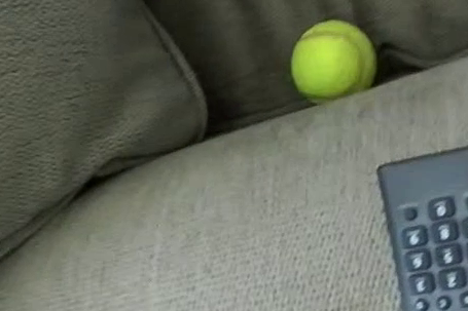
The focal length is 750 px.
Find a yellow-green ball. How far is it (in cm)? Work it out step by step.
Position in the image: (332, 60)
Edge pixels: (291, 71), (371, 47)
Apparent size = √((371 − 291)² + (71 − 47)²) = 84 px
Actual size ≈ 6.1 cm
Depth = focal length × actual size / apparent size = 750 × 6.1 / 84 = 54.5 cm
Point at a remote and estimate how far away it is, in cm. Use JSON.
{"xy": [442, 193], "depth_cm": 31.0}
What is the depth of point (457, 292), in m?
0.307
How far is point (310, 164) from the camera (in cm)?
39.3
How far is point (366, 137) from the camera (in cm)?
39.0
